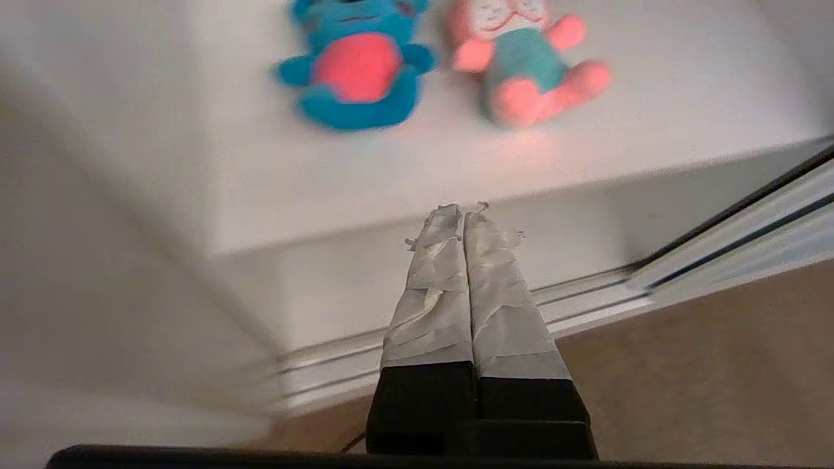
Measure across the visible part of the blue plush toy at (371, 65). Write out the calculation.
Physical size ≈ 17.1 cm
Edges: (277, 65), (432, 65)
Size in pixels = 432 - 277 = 155 px
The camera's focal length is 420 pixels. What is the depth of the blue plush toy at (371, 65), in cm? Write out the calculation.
Depth = focal length · physical size / size in pixels = 420 · 17.1 / 155 = 46.3 cm
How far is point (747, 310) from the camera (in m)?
1.01
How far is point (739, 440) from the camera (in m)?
0.87
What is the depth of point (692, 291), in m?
0.81
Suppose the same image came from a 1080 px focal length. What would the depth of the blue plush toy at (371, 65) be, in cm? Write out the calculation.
Depth = focal length · physical size / size in pixels = 1080 · 17.1 / 155 = 119.1 cm
